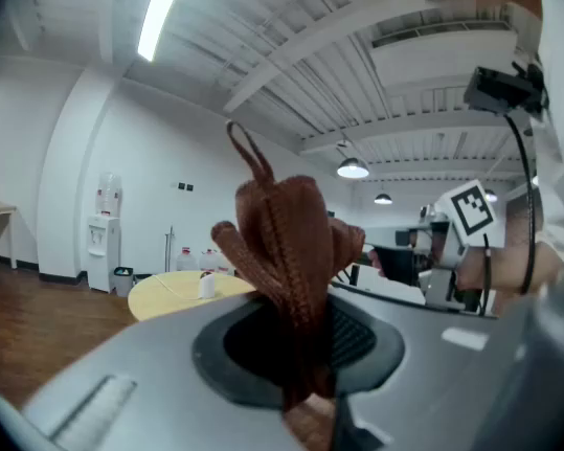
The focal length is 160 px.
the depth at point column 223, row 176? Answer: 2293mm
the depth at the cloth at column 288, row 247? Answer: 85mm
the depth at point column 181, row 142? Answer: 1786mm
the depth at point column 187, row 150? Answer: 1871mm
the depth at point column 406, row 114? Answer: 1672mm
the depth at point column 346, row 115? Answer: 2126mm
